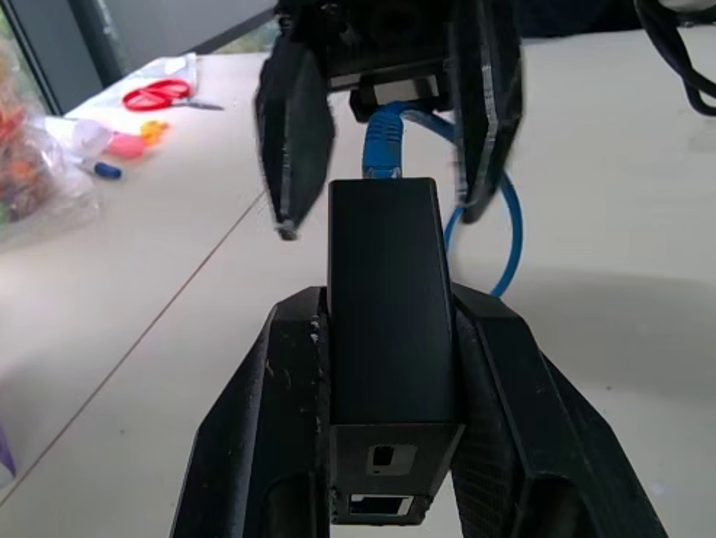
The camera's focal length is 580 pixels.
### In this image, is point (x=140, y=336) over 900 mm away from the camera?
No.

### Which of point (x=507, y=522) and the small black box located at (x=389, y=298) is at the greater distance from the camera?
The small black box located at (x=389, y=298).

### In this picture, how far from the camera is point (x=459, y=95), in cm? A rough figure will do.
13 cm.

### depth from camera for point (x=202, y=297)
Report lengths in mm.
376 mm.

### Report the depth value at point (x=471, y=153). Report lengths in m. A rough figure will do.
0.12 m.

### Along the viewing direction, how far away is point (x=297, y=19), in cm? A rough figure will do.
15 cm.

